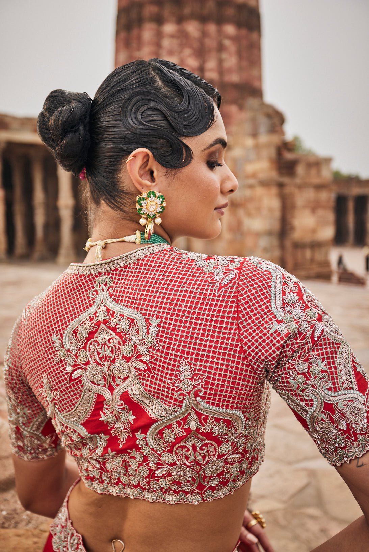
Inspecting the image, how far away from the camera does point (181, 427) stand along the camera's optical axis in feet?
2.85

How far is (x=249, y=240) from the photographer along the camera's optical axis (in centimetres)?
1059

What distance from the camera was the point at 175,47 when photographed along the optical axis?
13.5 metres

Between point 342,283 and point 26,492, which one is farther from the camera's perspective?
point 342,283

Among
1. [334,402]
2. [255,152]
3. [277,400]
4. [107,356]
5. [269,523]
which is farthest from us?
[255,152]

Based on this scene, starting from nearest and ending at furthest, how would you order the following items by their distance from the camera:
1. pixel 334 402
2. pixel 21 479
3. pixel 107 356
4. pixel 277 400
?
pixel 334 402, pixel 107 356, pixel 21 479, pixel 277 400

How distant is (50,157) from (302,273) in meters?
13.6

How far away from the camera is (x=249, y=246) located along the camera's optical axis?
10617 mm

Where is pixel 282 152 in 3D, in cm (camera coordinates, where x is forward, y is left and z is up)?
(1041, -240, 304)

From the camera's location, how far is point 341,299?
7844 millimetres

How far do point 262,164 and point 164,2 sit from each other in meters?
7.14

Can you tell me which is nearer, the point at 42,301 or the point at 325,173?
the point at 42,301

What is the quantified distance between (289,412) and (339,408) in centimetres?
291

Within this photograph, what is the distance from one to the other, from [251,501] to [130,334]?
6.25 ft

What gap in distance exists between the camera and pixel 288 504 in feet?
7.57

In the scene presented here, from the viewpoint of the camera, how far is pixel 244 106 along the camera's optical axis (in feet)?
46.0

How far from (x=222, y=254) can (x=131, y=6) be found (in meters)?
9.06

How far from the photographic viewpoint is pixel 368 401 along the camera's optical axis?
2.55ft

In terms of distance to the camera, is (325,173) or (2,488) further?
(325,173)

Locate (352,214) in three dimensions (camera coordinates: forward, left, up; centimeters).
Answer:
(3322, -1316, 485)

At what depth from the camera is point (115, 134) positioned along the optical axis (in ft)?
3.26

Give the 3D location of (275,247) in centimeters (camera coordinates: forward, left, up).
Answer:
(1037, -223, 70)

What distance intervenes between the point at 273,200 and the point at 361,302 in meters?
3.70
